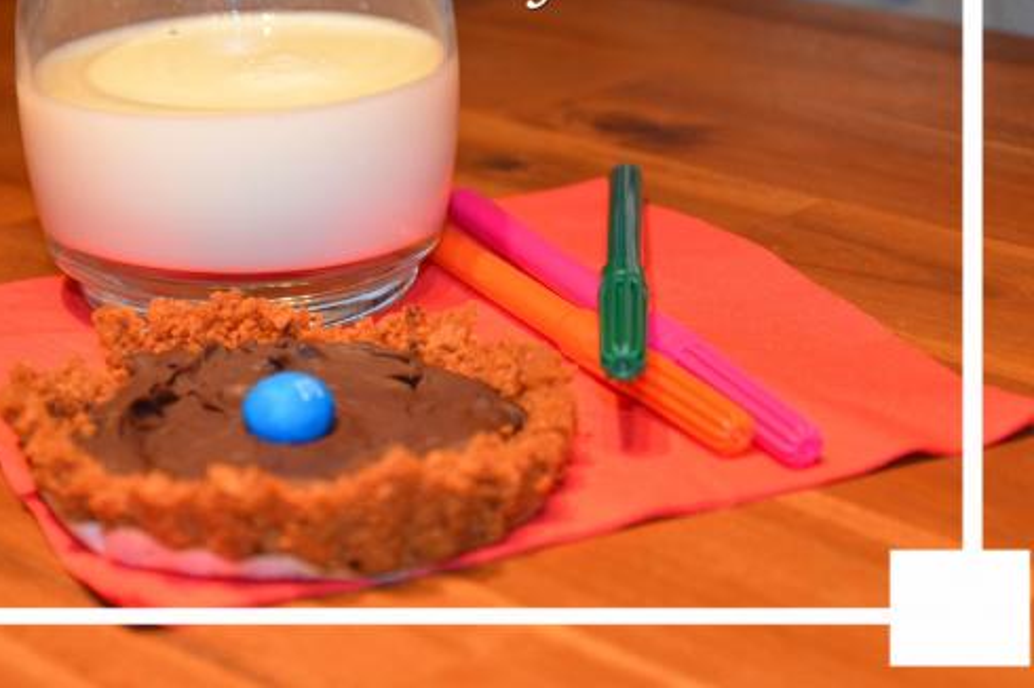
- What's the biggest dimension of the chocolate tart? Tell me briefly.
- About 80 mm.
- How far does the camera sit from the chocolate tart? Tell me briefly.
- Around 413 mm.
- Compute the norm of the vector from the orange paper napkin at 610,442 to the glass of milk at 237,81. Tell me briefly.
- Roughly 91 mm.
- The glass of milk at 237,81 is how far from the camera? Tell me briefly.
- Approximately 501 mm.
